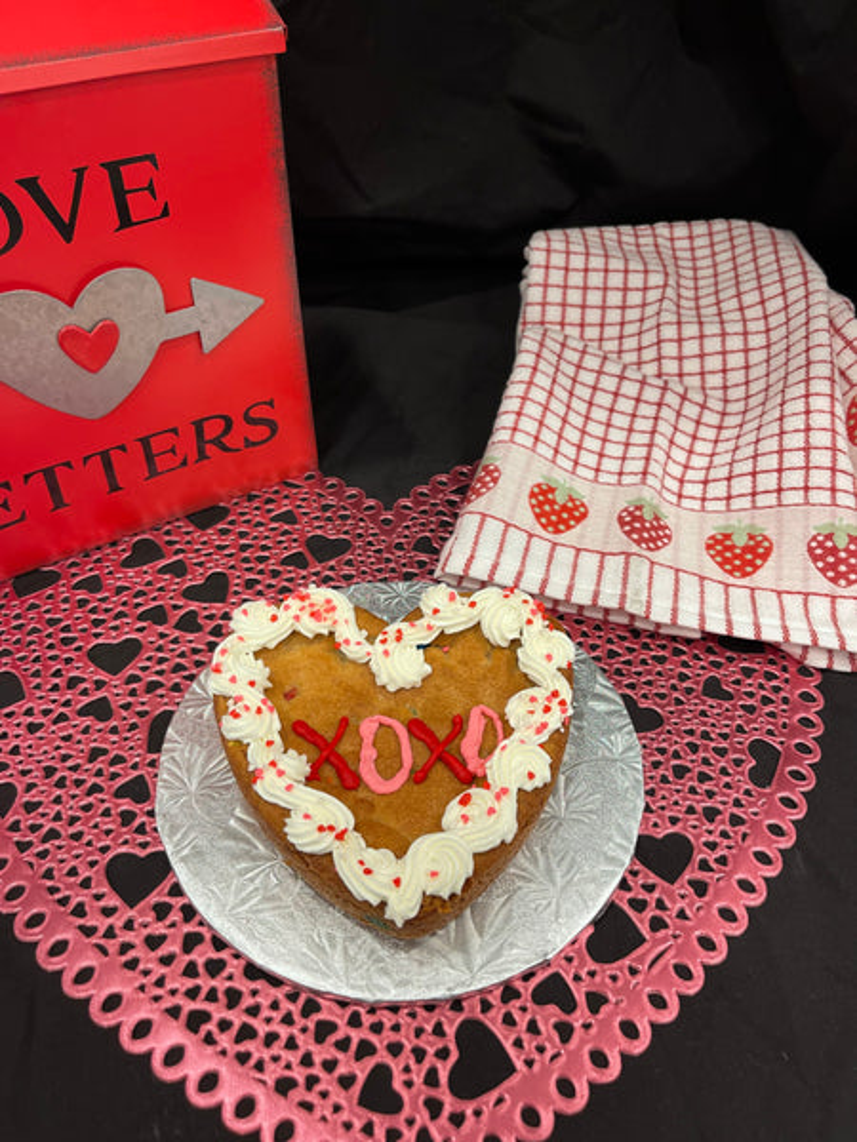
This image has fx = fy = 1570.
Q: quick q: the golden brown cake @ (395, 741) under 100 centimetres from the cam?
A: yes
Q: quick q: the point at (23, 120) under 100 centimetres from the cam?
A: yes
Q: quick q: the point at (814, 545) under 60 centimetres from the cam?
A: no
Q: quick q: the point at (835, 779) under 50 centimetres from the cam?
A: no
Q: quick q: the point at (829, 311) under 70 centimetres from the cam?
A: no
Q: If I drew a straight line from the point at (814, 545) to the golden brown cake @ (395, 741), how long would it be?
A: 10.0 inches
